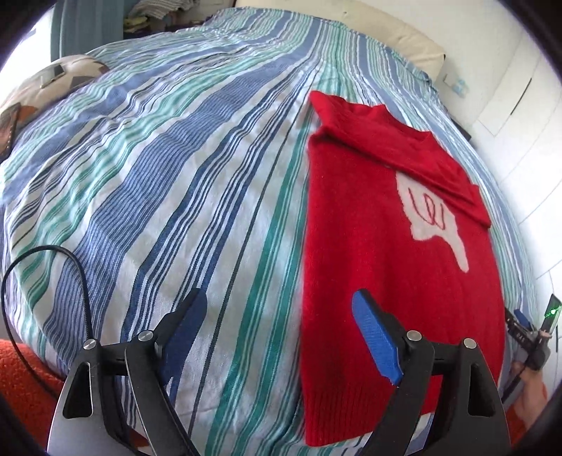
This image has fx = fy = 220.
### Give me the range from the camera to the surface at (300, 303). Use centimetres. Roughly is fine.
14 centimetres

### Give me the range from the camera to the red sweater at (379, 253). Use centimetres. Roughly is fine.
16 centimetres

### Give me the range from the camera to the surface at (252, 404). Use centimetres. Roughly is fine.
10 centimetres

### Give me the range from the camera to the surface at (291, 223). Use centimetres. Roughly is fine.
17 centimetres

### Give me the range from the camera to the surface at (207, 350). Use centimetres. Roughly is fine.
11 centimetres

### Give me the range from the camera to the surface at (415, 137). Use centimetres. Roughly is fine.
36 centimetres

